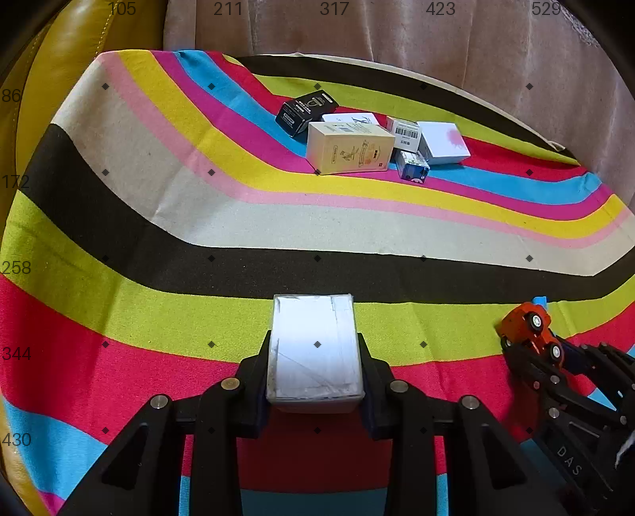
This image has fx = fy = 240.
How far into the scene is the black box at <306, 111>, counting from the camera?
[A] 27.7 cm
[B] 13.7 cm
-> A
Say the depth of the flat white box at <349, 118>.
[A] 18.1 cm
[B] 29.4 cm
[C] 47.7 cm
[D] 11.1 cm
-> B
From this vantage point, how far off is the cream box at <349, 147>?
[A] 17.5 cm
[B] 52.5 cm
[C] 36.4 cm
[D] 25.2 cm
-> D
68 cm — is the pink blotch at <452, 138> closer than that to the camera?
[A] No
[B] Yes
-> B
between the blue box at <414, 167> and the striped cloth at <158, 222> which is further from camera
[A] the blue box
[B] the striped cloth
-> A
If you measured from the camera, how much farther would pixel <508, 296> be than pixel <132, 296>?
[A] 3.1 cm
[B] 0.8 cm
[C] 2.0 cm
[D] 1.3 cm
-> A
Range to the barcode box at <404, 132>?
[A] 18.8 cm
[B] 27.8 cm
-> B
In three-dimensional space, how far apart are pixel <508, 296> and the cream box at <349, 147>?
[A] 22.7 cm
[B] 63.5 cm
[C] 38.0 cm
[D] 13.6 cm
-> A
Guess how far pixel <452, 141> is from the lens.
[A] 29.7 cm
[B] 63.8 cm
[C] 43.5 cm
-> A
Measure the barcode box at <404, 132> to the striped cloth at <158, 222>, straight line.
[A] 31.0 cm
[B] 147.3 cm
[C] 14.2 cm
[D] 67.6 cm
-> A
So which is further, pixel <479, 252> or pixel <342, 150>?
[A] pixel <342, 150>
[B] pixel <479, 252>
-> A
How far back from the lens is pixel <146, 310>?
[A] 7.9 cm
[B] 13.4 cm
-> B
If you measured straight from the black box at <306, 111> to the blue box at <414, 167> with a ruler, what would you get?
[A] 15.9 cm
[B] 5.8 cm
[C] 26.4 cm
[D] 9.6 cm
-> A
